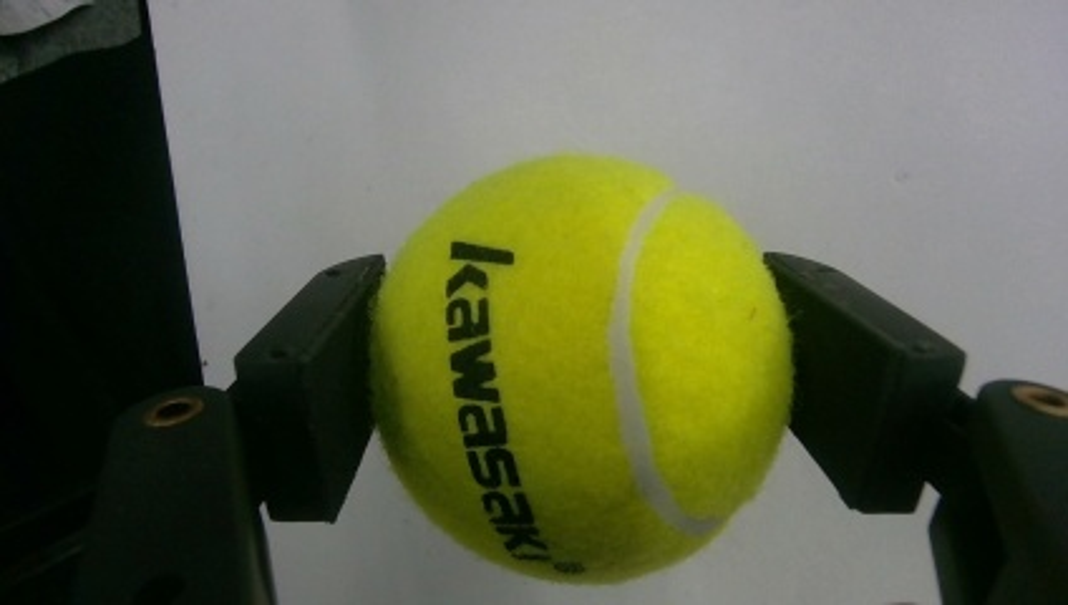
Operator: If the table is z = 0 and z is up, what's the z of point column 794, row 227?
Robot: 0.0 centimeters
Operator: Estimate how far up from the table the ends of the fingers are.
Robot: 7.0 centimeters
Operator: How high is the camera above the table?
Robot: 18.2 centimeters
